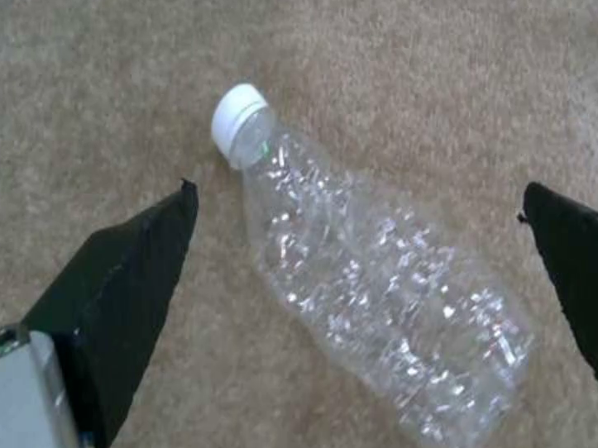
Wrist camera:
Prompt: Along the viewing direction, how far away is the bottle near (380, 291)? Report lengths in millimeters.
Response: Roughly 210 millimeters

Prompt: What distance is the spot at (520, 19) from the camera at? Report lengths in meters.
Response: Roughly 0.332 meters

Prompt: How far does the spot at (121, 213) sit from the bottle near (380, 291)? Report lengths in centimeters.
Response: Roughly 15.1 centimeters

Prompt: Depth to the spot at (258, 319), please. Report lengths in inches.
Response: Roughly 8.5 inches

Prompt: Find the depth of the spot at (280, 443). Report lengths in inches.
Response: Roughly 7.6 inches

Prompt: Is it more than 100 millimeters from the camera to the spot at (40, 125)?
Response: Yes

